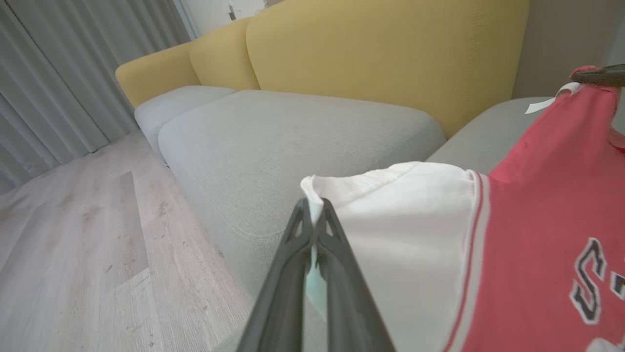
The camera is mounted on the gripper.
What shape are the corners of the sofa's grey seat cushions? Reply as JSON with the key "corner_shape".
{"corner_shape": "rounded"}

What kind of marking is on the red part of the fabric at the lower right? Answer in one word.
Lettering

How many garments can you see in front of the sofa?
There is one garment.

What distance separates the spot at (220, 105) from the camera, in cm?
103.0

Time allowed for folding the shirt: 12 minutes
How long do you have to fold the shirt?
12 minutes

